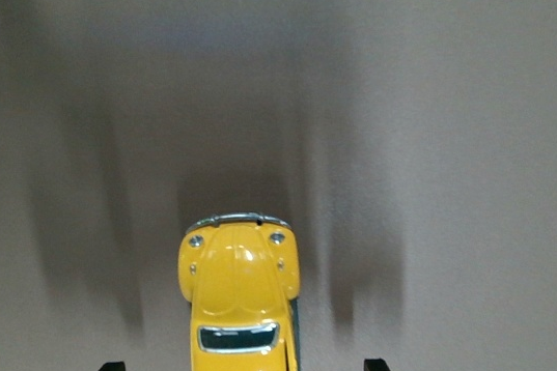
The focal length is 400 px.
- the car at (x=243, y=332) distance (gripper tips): 3 centimetres
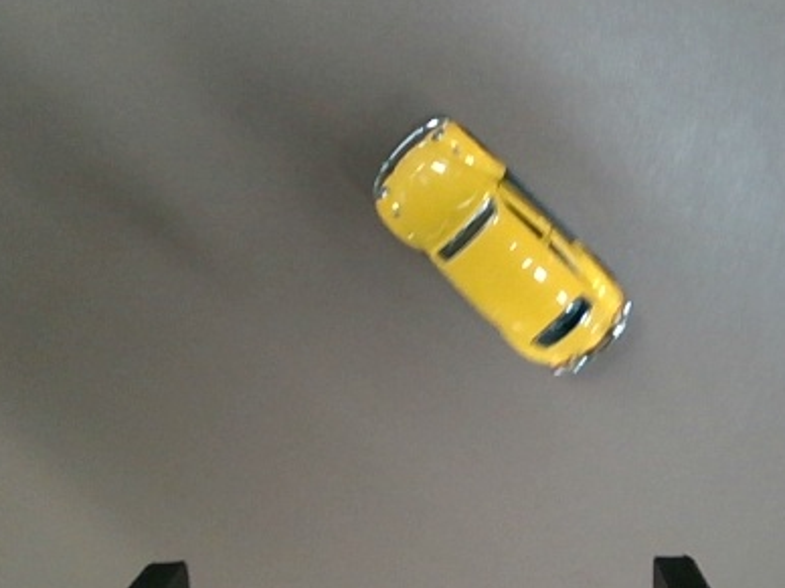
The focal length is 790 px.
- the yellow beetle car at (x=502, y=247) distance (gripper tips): 14 centimetres
